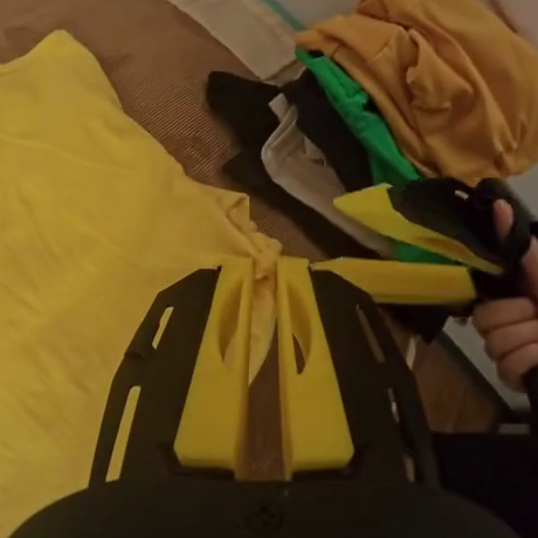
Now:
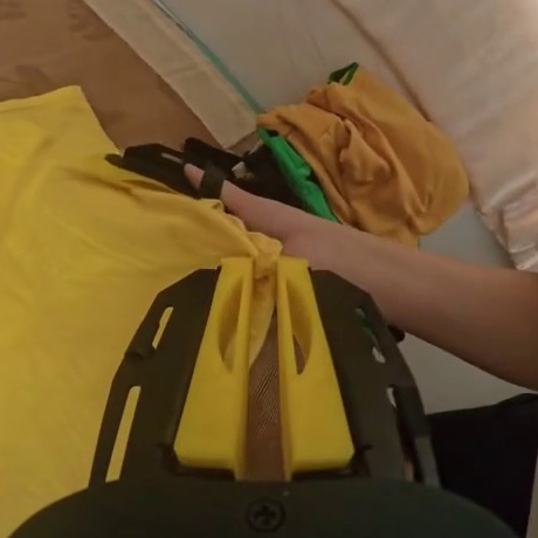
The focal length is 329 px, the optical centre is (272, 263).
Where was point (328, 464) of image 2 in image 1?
on the gripper
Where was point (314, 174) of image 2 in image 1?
[372, 102]
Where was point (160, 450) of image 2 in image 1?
on the gripper
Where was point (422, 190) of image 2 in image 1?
[513, 119]
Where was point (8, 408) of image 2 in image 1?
[14, 413]
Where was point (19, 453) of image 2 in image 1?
[29, 458]
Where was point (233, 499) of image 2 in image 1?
on the gripper
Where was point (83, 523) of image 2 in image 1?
on the gripper
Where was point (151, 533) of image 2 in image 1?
on the gripper
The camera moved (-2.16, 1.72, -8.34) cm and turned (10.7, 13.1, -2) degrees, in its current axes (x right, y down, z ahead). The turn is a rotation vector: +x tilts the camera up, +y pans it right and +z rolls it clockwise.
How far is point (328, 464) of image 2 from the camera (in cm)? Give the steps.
Match in image 1: it moves with the camera, so can't triangulate
Depth ≈ 6.1 cm
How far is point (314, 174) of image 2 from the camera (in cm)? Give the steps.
Match in image 1: (372, 102)
Lens distortion: too large to triangulate
Depth ≈ 41.4 cm
